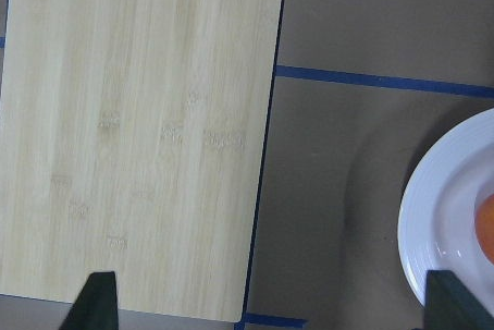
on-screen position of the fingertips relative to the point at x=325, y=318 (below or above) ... above
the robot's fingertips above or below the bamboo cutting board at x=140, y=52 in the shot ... below
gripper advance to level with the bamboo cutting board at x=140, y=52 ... 303mm
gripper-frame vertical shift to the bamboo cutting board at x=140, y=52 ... up by 69mm
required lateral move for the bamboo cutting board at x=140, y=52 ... left
